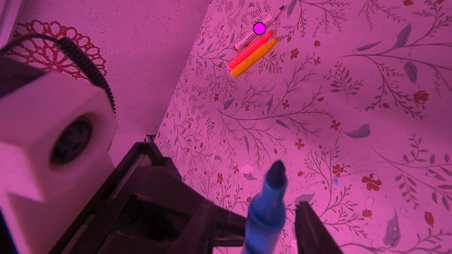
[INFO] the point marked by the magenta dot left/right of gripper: Right.
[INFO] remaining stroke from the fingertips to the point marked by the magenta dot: 33.6 cm.
